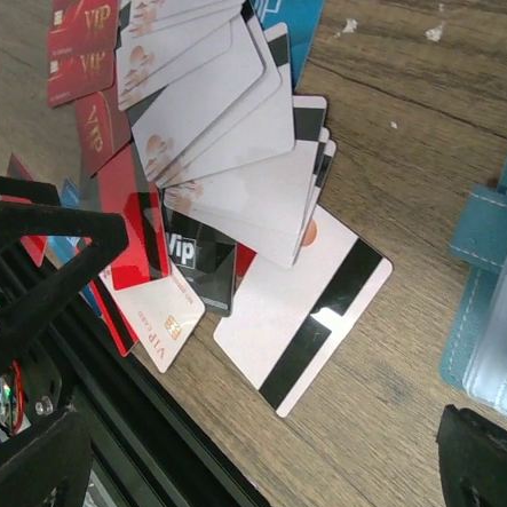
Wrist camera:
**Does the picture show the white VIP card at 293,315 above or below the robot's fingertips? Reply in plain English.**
The white VIP card at 293,315 appears above the robot's fingertips in the picture.

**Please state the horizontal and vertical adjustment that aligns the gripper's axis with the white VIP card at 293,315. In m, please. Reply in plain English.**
The sideways and vertical offset from the gripper's axis to the white VIP card at 293,315 is 0.013m to the right and 0.024m down.

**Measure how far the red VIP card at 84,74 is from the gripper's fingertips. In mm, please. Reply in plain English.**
The distance from the fingertips to the red VIP card at 84,74 is 264mm.

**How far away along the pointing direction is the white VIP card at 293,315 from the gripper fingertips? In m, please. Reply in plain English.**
The forward distance from the fingertips along the tool axis to the white VIP card at 293,315 is 0.092m.

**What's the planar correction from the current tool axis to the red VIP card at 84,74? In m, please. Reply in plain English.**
The in-plane displacement from the gripper axis to the red VIP card at 84,74 amounts to 0.112m to the left and 0.067m up.

